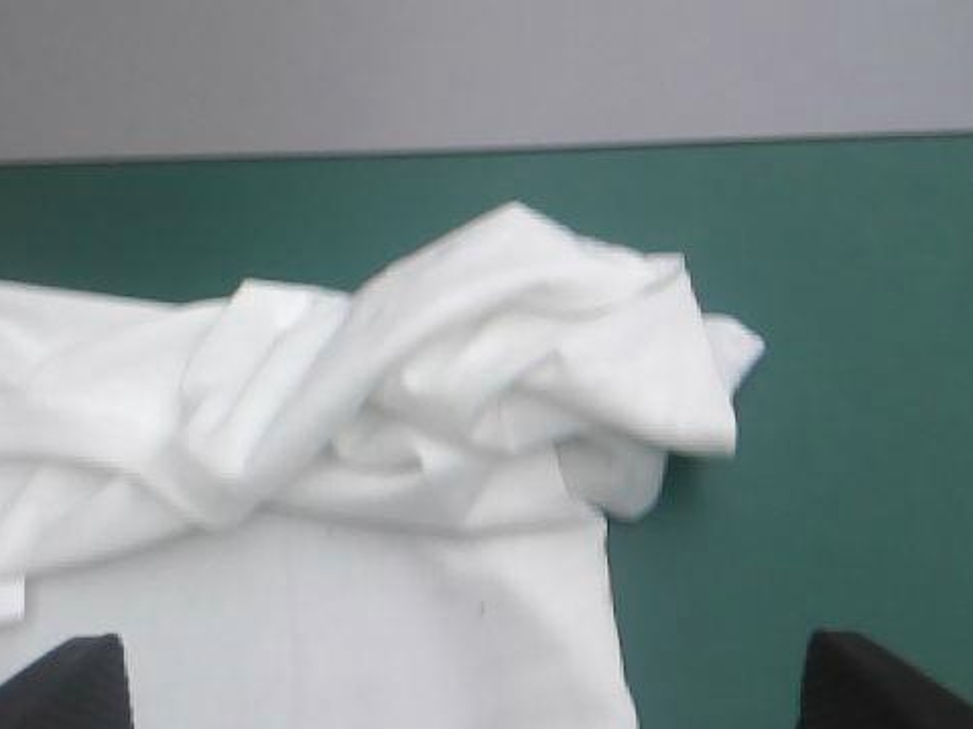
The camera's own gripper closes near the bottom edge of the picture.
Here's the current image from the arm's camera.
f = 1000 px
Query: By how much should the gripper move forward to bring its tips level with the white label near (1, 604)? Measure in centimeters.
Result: approximately 21.4 cm
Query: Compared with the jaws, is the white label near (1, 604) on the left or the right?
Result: left
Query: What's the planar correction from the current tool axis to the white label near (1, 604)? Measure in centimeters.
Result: 16.1 cm left, 10.9 cm down
